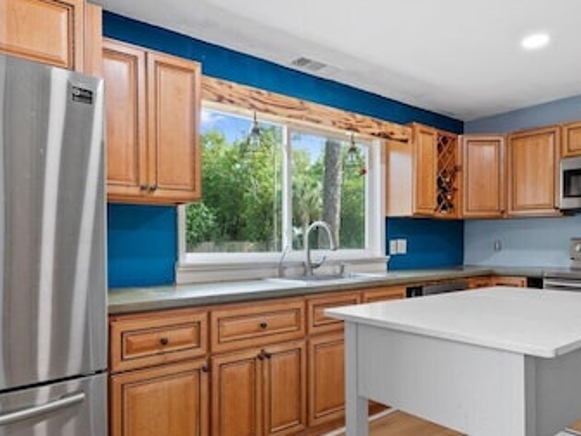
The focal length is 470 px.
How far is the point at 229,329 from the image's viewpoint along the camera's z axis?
2.36 metres

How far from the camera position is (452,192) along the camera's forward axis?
4336mm

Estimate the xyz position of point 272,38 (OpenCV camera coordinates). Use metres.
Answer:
(-0.11, -1.11, 2.99)

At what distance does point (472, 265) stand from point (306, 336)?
2.78 metres

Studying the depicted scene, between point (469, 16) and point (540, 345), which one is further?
point (469, 16)

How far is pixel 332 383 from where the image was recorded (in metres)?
2.80

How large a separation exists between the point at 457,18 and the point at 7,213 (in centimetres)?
248

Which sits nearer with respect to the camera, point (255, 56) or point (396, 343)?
point (396, 343)

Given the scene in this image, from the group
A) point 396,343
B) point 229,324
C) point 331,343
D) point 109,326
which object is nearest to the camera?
point 396,343

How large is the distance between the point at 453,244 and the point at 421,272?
1242 mm

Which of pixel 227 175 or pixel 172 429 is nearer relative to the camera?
pixel 172 429

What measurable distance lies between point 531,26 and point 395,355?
2.34m

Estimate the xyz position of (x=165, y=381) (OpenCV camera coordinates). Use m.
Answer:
(-0.57, 0.75, 2.12)

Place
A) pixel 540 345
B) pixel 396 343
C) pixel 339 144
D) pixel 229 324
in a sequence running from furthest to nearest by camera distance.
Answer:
1. pixel 339 144
2. pixel 229 324
3. pixel 396 343
4. pixel 540 345

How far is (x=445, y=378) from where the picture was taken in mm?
1338

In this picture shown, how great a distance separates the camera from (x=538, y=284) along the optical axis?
3726 mm

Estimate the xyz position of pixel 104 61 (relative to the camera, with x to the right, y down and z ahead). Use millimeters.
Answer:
(-885, -742, 2305)

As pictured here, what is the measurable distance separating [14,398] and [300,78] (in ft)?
8.99

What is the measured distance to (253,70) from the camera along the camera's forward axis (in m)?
3.26

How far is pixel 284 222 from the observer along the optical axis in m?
3.45

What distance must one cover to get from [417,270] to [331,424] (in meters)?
1.78

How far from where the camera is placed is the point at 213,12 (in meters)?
2.67

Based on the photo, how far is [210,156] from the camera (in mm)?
3090
